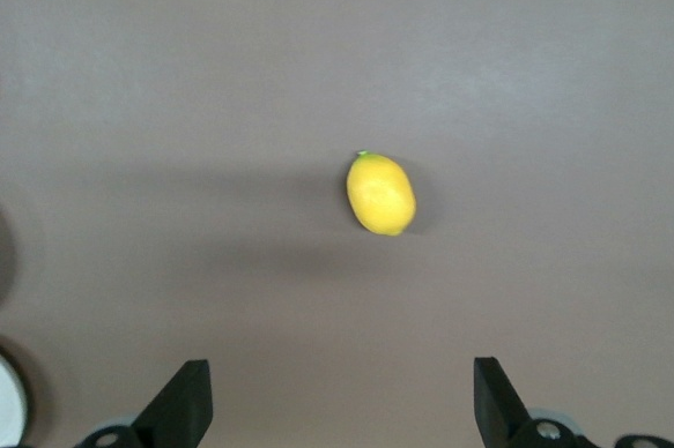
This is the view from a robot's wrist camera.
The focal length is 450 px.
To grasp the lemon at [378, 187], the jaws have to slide right.
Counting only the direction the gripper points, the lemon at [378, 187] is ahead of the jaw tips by 0.270 m.
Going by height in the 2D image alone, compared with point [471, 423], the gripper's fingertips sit higher.
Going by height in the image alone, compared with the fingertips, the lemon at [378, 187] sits higher.
